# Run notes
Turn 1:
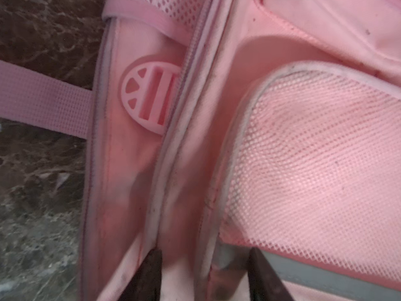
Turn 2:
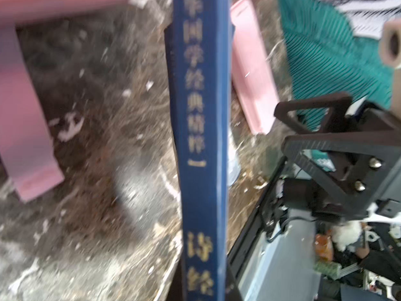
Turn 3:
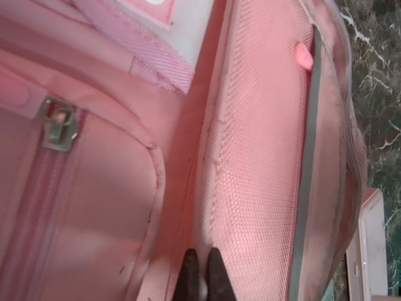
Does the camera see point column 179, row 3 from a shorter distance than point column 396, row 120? Yes.
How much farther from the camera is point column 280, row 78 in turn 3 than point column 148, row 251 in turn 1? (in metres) 0.040 m.
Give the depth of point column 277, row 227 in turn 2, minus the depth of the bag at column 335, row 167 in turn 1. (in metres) 0.370 m.
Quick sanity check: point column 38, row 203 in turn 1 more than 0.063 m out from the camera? Yes.
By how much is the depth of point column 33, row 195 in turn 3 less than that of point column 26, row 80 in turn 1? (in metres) 0.038 m.
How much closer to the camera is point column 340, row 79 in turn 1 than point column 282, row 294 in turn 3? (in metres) 0.053 m.
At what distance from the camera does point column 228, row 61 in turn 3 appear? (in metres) Around 0.098 m.
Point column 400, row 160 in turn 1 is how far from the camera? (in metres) Around 0.107 m.
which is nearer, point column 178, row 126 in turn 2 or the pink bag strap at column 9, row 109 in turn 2 Point column 178, row 126 in turn 2.
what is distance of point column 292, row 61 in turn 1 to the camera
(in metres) Around 0.096 m.
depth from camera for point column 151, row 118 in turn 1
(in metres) Around 0.099 m.
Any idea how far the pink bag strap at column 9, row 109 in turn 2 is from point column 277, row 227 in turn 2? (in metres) Around 0.472 m.
